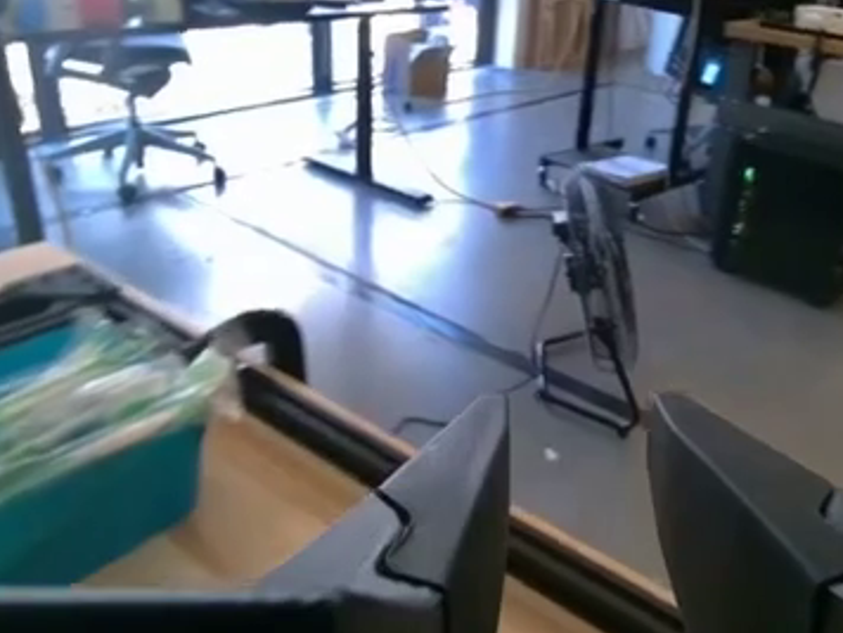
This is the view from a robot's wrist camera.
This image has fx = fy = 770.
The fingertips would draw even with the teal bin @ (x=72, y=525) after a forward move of 19.5 cm.
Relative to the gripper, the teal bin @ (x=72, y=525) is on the left.
